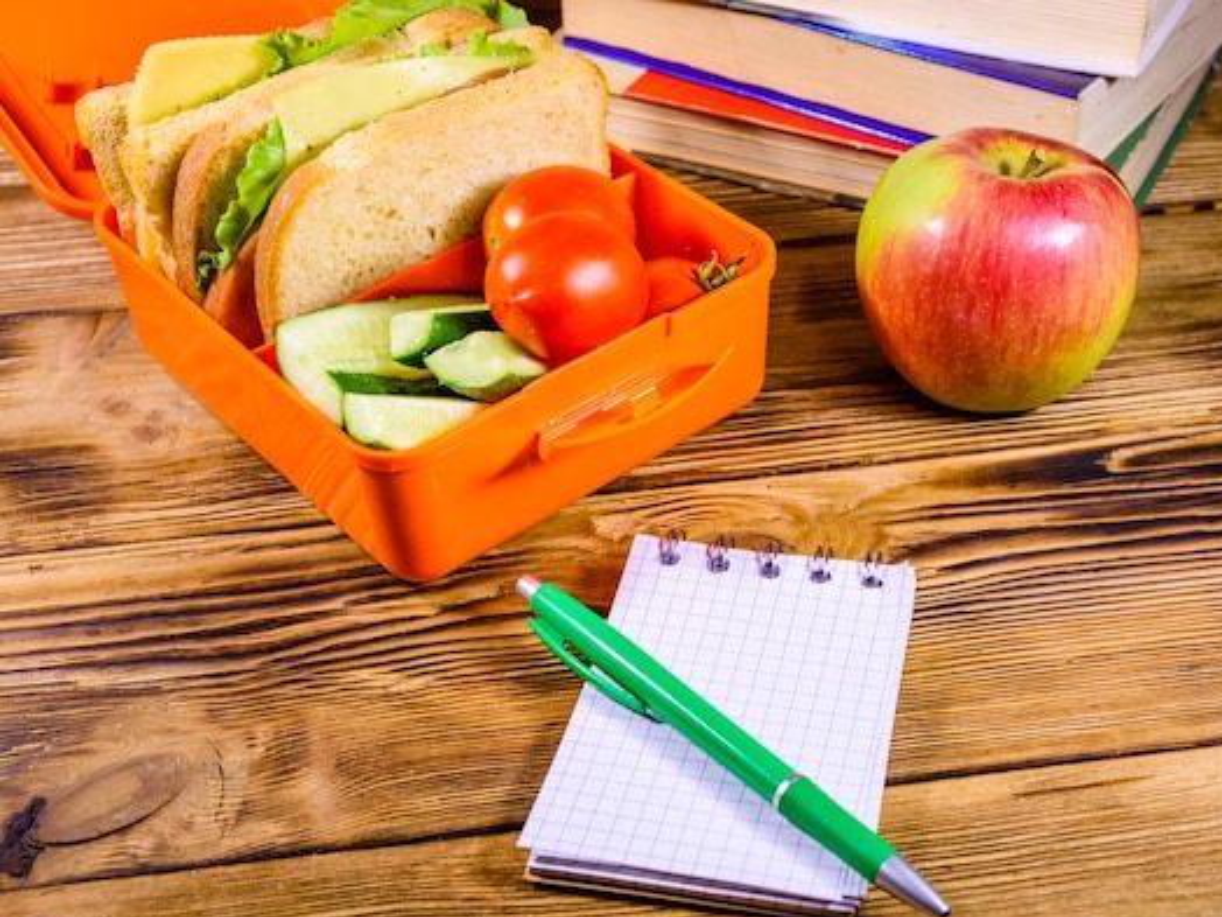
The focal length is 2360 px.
Question: Along the viewing direction, how far away is the bread slice located at (183, 129)?
Answer: 68.2 centimeters

Question: Estimate the camera's range to the notepad.
Answer: 61.5 centimeters

Question: Distance of the green ballpoint pen from the lens?
Answer: 58.0 centimeters

Question: Give the depth of the point at (120, 432) relative to the camera.
Answer: 70.5 centimeters

Question: Say whether the point at (933, 24) is located less than 40 centimeters from the camera that shot this. Answer yes or no.
Answer: no

